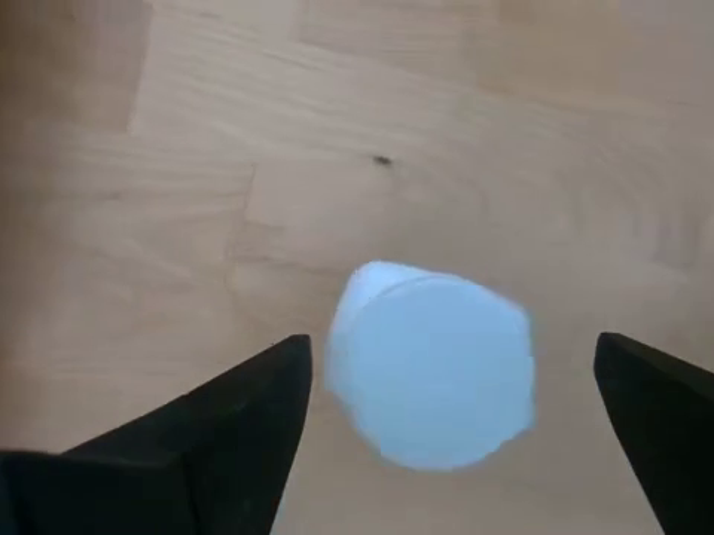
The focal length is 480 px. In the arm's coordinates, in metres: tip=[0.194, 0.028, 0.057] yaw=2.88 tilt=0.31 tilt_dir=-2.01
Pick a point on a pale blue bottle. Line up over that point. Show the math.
Pale blue bottle: at (432, 364)
Going straight down, the gripper lands at: (454, 352)
Offset right in the image ≈ -0.006 m
Offset up in the image ≈ -0.001 m
Image right, in the arm's axes = (cos(yaw), sin(yaw)) = (cos(2.88), sin(2.88)) = (-0.966, 0.259)
Image up, in the arm's axes = (-sin(yaw), cos(yaw)) = (-0.259, -0.966)
Move = offset right * image right + offset up * image up = -0.006 * (-0.966, 0.259) + (-0.001) * (-0.259, -0.966) = (0.006, -0.001) m
Target = tip + move = (0.194, 0.028) + (0.006, -0.001) = (0.200, 0.027) m
Length of the move = sqrt(0.006^2 + (-0.001)^2) = 0.006 m
Lined up before moving (within 0.02 m)? 0.006 < 0.02, so yes
